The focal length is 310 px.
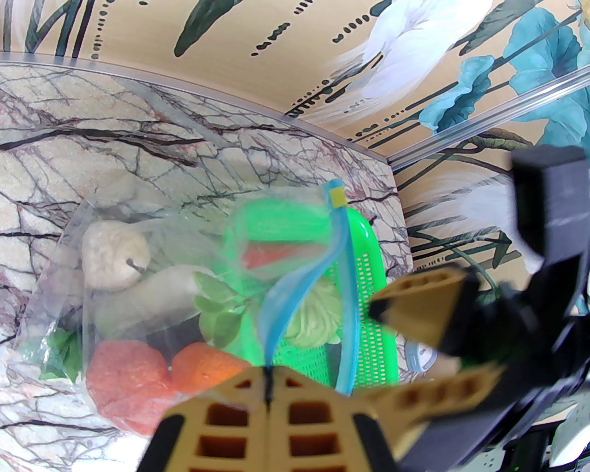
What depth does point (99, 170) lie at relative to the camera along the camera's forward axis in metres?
0.310

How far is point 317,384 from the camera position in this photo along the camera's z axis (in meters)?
0.075

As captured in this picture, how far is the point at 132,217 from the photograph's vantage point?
32.4 centimetres

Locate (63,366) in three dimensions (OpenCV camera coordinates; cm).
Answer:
(-20.3, 13.8, 22.6)

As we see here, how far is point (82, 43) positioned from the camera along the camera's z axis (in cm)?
30.2

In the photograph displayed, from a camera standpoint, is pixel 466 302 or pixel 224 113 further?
pixel 224 113

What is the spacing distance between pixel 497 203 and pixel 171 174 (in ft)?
2.408

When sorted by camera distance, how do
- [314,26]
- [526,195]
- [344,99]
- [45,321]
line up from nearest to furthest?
[526,195] < [45,321] < [314,26] < [344,99]

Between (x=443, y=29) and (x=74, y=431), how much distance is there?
734 mm

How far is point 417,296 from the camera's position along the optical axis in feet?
0.517

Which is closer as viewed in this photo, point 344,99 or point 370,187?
point 344,99

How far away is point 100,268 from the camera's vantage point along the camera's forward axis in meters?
0.229

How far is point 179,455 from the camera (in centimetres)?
4.7

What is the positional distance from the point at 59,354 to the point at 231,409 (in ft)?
0.866

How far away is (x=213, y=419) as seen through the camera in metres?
0.068

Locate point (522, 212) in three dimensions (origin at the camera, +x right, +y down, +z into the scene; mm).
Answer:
(115, -6, 100)

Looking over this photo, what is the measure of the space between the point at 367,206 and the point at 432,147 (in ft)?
1.001

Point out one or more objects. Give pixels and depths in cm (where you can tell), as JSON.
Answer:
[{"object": "light-blue zipper", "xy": [344, 258]}, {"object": "pale bulb", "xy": [115, 261], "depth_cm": 23.0}, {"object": "napa cabbage", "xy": [315, 316], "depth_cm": 34.8}]
